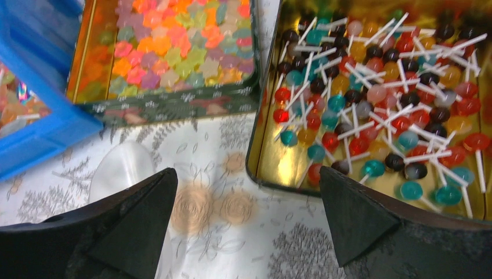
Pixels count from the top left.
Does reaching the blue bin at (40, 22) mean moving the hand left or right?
left
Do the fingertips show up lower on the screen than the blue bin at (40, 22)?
yes
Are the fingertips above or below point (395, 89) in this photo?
below
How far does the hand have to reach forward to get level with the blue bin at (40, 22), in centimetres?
14.0
